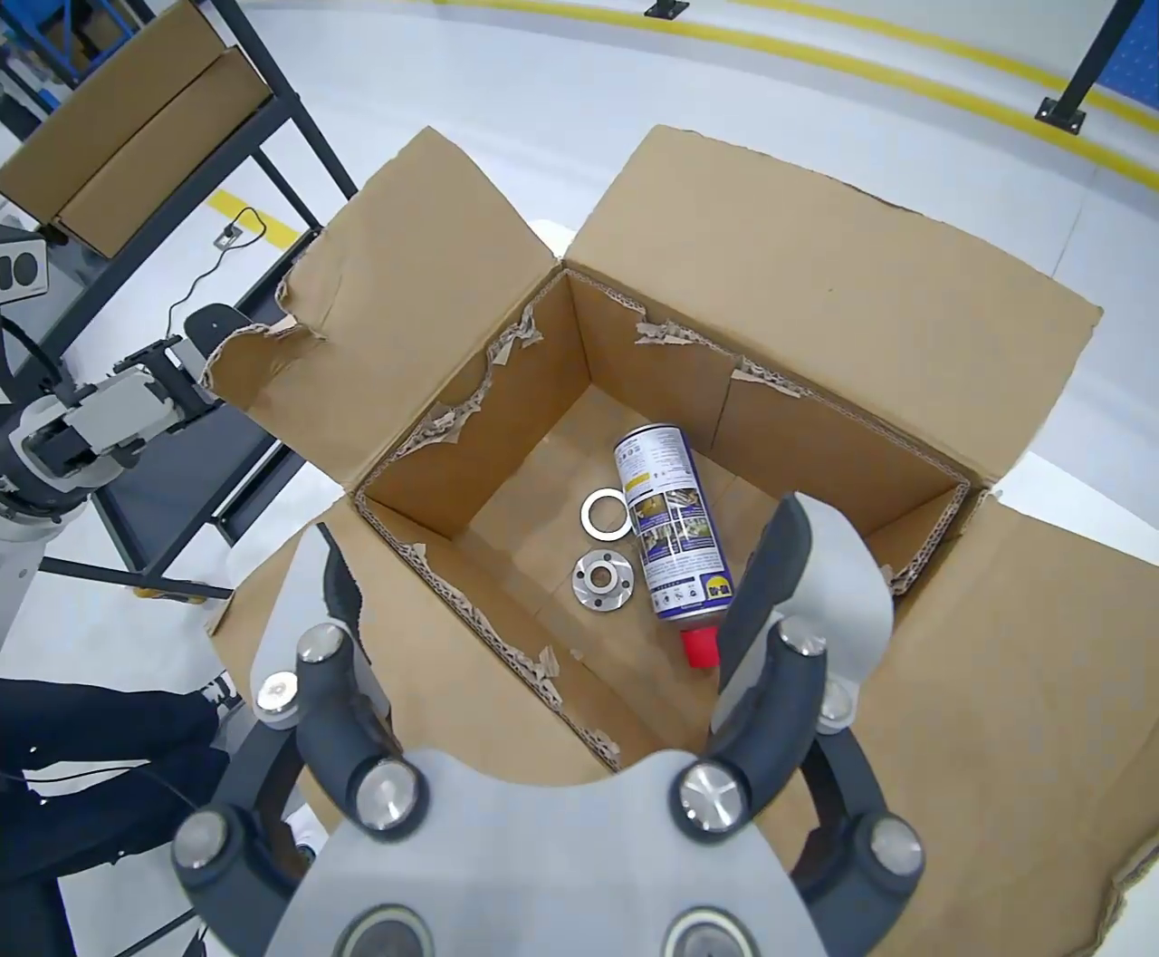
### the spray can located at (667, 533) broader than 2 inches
Yes.

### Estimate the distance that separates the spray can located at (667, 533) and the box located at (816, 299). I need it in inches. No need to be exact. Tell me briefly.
Roughly 7 inches.

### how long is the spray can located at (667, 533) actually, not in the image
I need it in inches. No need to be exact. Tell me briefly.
8 inches end to end.

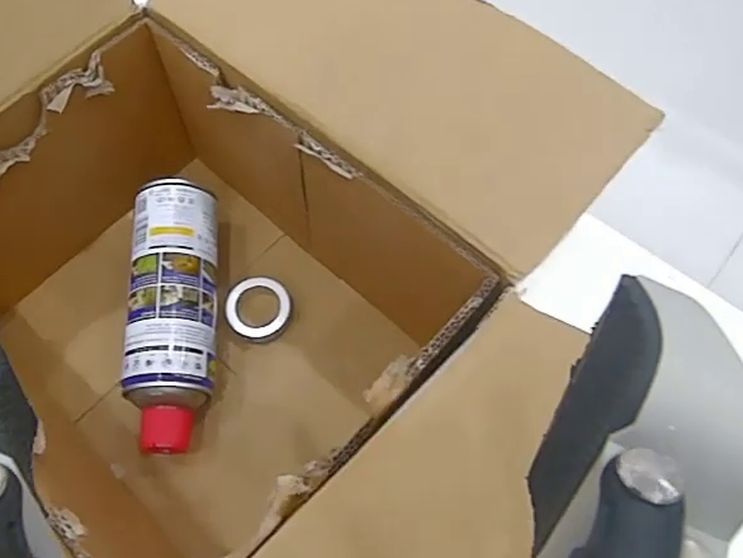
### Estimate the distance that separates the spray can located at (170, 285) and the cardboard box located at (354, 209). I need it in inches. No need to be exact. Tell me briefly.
Roughly 5 inches.

